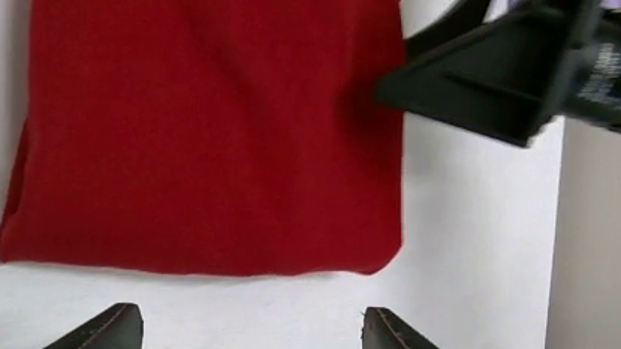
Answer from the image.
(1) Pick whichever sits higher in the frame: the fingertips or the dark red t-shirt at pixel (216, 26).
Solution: The dark red t-shirt at pixel (216, 26) is higher in the frame.
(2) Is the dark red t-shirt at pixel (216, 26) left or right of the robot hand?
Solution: For the dark red t-shirt, it's left.
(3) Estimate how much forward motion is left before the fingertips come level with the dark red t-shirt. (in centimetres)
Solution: About 15.9 cm along the axis.
